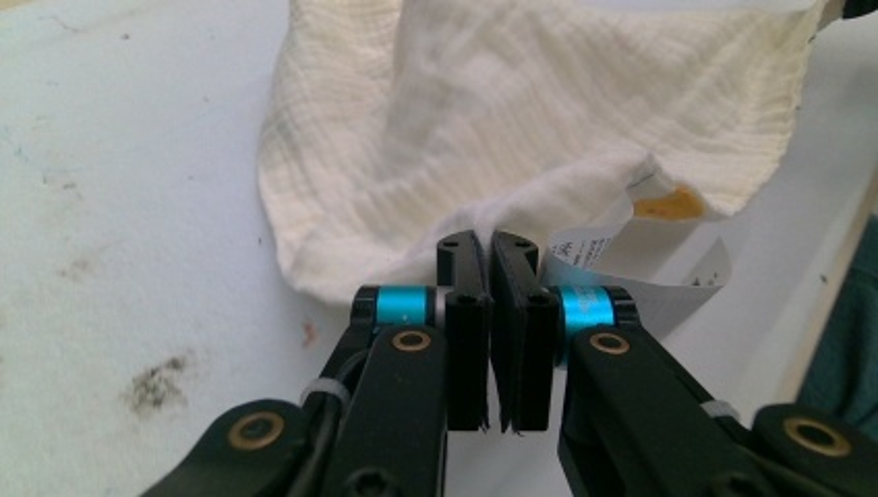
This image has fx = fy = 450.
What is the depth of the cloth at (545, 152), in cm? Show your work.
Physical span ≈ 23.8 cm
Edges: (261, 152), (783, 152)
Span in the image = 783 - 261 = 522 px
Distance from the camera = focal length · physical span / span in the image = 450 · 23.8 / 522 = 20.5 cm
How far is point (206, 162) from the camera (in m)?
0.233
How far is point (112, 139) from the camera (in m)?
0.242
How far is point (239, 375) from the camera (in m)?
0.167
